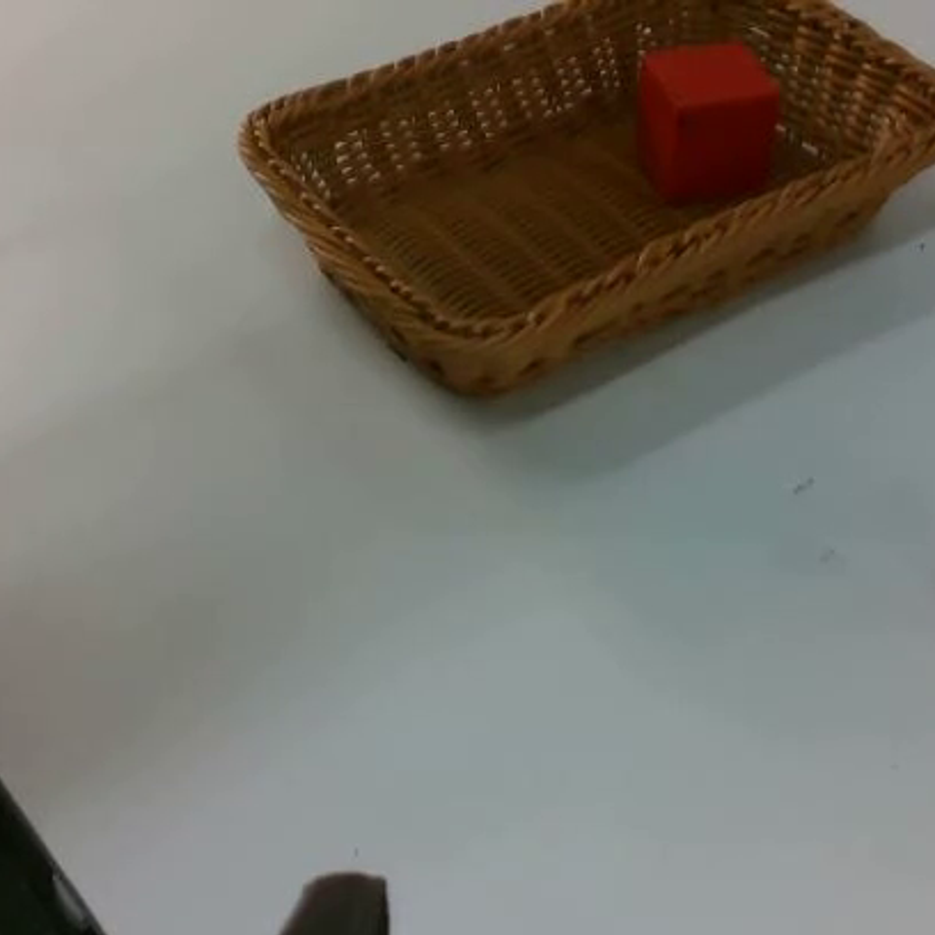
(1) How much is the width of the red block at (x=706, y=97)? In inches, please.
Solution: 2.4 in
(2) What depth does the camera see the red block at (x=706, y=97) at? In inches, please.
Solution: 24.3 in
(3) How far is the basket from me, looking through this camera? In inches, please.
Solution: 26.5 in
